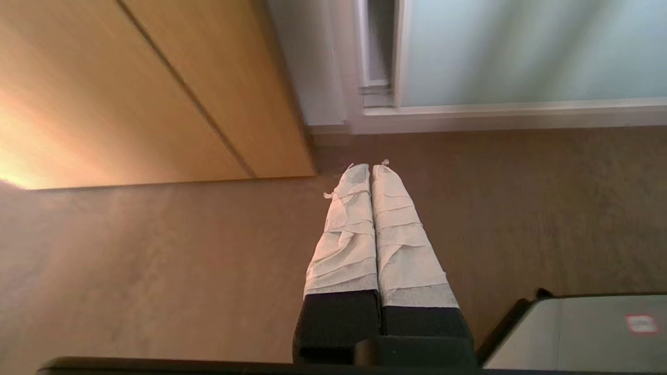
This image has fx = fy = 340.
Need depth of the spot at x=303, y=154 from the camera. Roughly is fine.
approx. 75 cm

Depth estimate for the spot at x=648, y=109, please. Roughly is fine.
approx. 77 cm

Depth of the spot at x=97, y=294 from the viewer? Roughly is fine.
approx. 80 cm

